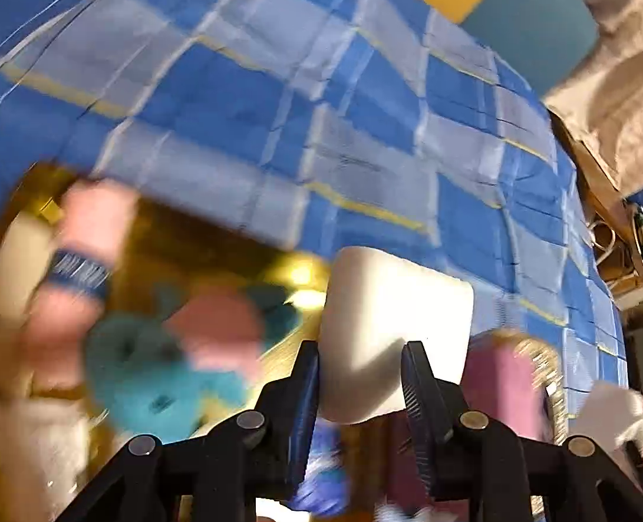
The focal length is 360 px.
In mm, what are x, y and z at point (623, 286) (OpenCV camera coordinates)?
(1905, 177, 1706)

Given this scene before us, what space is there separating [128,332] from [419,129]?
491 millimetres

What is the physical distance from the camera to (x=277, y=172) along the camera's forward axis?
0.322 metres

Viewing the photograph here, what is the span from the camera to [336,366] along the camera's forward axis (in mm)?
108

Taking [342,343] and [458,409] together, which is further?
[342,343]

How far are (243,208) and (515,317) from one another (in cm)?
38.0

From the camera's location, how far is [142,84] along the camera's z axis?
284 millimetres

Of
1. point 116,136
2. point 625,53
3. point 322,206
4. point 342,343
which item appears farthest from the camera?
point 625,53

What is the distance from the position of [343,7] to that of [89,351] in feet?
1.713

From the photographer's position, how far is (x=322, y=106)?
0.376 metres

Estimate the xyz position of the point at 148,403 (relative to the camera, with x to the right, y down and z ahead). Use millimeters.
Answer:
(-89, 71, 158)

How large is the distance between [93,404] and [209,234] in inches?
5.34

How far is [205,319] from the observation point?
20.9cm

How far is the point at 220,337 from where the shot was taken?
8.06 inches

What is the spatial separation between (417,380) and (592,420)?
1.334ft

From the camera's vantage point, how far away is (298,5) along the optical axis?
40.1cm

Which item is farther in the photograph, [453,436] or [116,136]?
[116,136]

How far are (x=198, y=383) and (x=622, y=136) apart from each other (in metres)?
1.567

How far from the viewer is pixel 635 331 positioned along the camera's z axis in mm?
1960

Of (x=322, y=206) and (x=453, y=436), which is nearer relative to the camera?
(x=453, y=436)

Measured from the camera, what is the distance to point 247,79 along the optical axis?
0.350m

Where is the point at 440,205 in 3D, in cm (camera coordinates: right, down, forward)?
(14.8, -7.0, 43.3)

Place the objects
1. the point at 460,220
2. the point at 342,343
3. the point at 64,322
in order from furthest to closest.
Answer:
the point at 460,220 > the point at 64,322 > the point at 342,343
